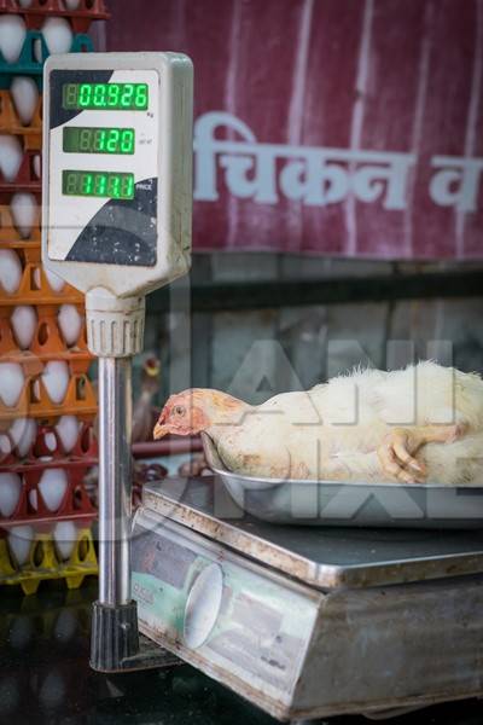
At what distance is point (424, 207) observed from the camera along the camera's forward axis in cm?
549

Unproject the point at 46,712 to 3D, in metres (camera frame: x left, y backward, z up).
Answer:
(0.41, -2.63, -0.73)

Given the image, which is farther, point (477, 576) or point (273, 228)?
point (273, 228)

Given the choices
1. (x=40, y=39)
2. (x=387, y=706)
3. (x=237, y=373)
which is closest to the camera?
(x=387, y=706)

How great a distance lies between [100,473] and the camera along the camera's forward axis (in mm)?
2691

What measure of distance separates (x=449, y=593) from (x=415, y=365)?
0.54 m

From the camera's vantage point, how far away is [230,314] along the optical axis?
5.44m

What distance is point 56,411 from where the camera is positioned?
11.3 ft

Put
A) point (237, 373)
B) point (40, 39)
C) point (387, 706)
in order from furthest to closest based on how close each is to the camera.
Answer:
1. point (237, 373)
2. point (40, 39)
3. point (387, 706)

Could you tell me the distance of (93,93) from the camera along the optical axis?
2557 mm

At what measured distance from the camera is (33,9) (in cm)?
336

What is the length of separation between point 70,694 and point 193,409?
0.67 m

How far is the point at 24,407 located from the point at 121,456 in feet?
2.70

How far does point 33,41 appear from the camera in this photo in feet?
11.1

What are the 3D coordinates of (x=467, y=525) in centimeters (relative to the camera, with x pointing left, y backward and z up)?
(-46, -254, -33)

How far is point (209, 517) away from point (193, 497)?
0.61 ft

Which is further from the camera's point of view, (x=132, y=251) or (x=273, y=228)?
(x=273, y=228)

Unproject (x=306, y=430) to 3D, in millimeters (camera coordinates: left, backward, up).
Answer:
(-135, -2623, -142)

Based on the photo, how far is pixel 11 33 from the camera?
3.35 meters

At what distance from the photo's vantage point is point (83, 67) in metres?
2.56

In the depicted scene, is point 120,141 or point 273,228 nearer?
point 120,141

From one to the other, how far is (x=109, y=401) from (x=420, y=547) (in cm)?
72

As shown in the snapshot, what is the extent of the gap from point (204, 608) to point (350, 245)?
9.82 ft
